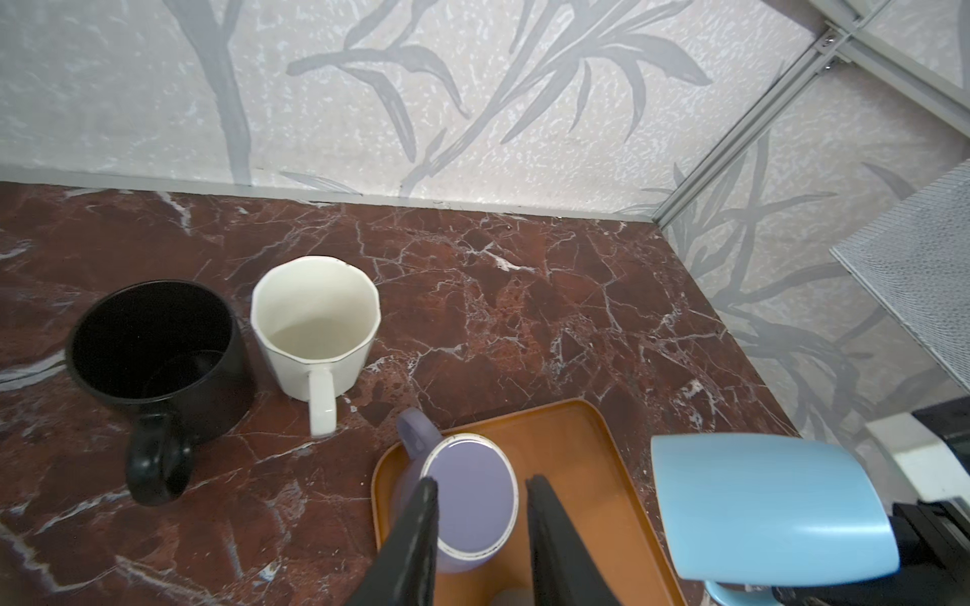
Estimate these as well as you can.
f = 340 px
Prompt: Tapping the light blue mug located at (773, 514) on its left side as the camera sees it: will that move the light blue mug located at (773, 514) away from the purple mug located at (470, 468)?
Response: yes

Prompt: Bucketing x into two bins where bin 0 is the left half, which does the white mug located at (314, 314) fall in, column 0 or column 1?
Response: column 0

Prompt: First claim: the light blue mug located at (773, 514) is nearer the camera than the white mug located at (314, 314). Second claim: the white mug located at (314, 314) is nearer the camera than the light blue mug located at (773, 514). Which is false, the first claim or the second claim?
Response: the second claim

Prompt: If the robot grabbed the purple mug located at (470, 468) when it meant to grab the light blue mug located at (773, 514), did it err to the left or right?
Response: left

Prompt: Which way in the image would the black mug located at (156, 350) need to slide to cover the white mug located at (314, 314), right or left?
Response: right

